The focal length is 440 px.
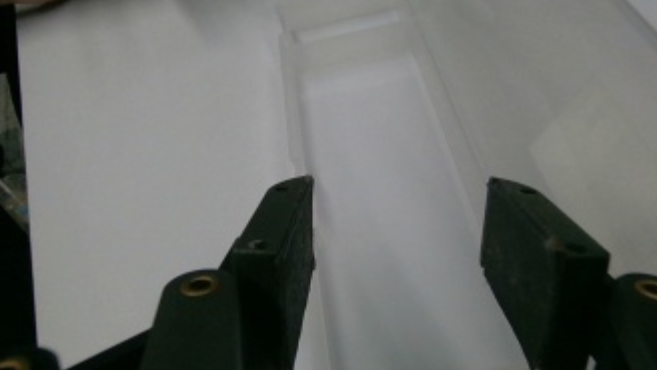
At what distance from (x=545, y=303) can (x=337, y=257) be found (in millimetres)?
108

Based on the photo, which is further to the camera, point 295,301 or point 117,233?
point 117,233

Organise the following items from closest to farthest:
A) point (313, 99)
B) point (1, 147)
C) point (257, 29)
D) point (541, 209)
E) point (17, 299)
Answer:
point (541, 209) < point (313, 99) < point (257, 29) < point (17, 299) < point (1, 147)

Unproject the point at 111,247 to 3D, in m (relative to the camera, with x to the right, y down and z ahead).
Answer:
(-0.097, 0.028, 0.201)

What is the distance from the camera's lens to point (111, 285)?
0.620 feet

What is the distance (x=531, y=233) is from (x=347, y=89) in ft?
0.537

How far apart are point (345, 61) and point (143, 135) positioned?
0.381 feet

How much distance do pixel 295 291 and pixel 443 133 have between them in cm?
13.6

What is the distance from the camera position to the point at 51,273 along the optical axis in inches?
7.82

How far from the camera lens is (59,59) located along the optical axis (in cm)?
29.6

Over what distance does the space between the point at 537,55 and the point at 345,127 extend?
0.097 meters

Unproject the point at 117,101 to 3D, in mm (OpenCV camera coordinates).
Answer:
(-122, -49, 259)

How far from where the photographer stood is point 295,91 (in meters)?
0.234

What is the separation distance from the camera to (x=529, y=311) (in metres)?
0.079

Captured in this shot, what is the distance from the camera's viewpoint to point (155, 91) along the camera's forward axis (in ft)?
0.847

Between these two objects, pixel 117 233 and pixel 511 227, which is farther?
pixel 117 233

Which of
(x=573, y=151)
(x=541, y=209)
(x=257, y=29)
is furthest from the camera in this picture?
(x=257, y=29)

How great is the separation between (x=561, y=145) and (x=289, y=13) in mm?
201

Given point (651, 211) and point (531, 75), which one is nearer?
point (651, 211)

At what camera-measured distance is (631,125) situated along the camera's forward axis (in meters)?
0.105

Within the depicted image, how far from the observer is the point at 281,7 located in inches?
11.12

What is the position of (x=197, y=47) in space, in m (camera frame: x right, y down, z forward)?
(-0.081, -0.086, 0.275)

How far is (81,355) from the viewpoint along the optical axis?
0.570ft
